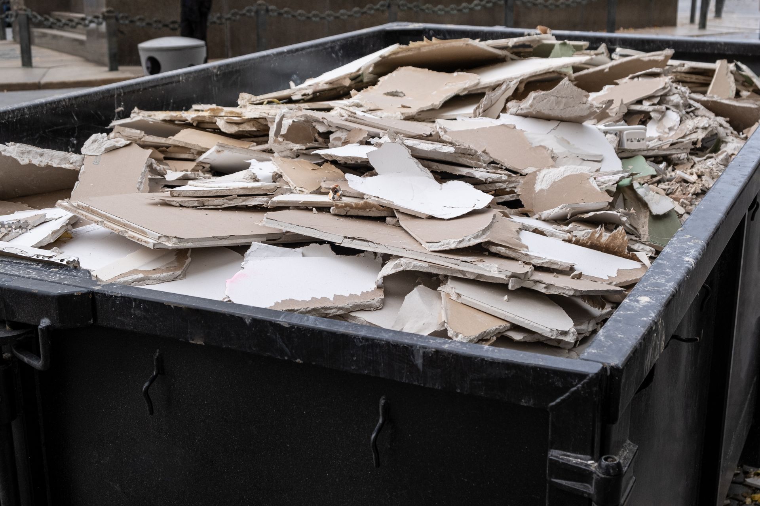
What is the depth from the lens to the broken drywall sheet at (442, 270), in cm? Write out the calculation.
Opposite edges: (376, 280), (507, 278)
True size across the view ≈ 32.6 cm
Size in the image = sqrt((507 - 376)^2 + (280 - 278)^2) = 131 px
Focal length ≈ 790 px
Distance = focal length * true size / size in the image = 790 * 32.6 / 131 = 196.6 cm
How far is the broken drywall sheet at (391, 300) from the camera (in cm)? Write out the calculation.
Opposite edges: (359, 323), (415, 272)
True size across the view ≈ 18.9 cm
Size in the image = sqrt((415 - 359)^2 + (323 - 272)^2) = 76 px
Distance = focal length * true size / size in the image = 790 * 18.9 / 76 = 196.5 cm
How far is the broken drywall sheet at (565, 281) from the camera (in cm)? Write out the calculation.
Opposite edges: (511, 278), (623, 292)
True size across the view ≈ 27.3 cm
Size in the image = sqrt((623 - 511)^2 + (292 - 278)^2) = 113 px
Distance = focal length * true size / size in the image = 790 * 27.3 / 113 = 190.9 cm
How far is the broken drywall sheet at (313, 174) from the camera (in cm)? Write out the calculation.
Opposite edges: (279, 172), (346, 180)
True size across the view ≈ 22.8 cm
Size in the image = sqrt((346 - 279)^2 + (180 - 172)^2) = 67 px
Distance = focal length * true size / size in the image = 790 * 22.8 / 67 = 268.8 cm
